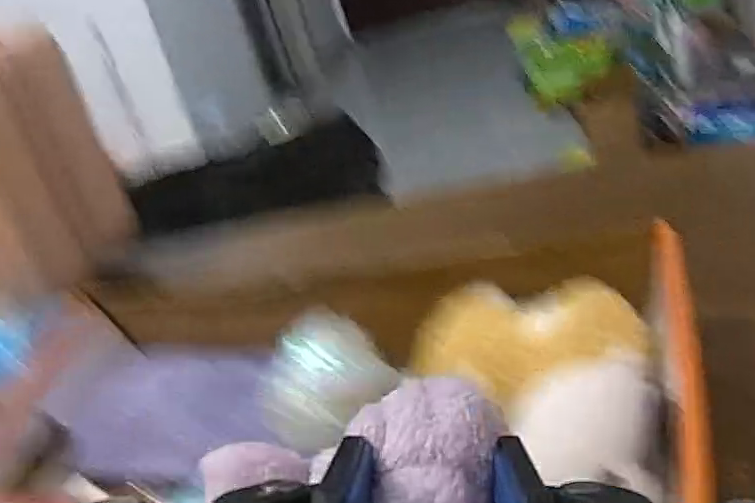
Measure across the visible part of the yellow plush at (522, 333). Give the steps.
Physical span ~ 9.6 cm
Edges: (414, 374), (622, 297)
Span in pixels = sqrt((622 - 414)**2 + (374 - 297)**2) = 222 px
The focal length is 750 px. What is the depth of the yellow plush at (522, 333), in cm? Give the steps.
Distance from the camera = focal length * physical span / span in pixels = 750 * 9.6 / 222 = 32.4 cm
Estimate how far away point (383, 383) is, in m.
0.31
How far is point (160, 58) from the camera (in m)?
2.55
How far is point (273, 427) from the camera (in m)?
0.33
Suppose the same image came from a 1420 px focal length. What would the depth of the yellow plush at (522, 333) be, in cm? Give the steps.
Distance from the camera = focal length * physical span / span in pixels = 1420 * 9.6 / 222 = 61.4 cm
